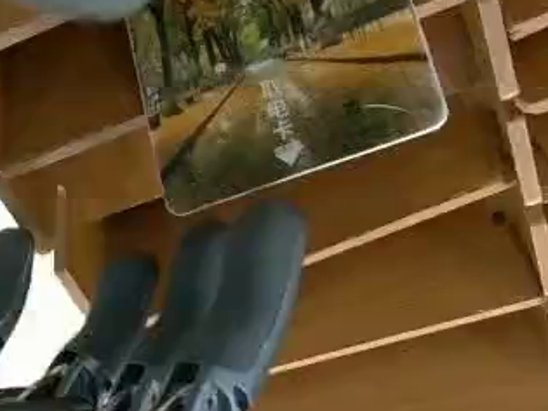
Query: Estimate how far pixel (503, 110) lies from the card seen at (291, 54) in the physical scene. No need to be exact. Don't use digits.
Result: Four centimetres.
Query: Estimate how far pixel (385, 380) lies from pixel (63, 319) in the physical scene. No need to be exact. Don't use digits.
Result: Twenty-five centimetres.
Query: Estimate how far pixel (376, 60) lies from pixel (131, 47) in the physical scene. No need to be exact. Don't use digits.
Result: Five centimetres.
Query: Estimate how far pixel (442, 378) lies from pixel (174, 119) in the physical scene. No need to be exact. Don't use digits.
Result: Eleven centimetres.
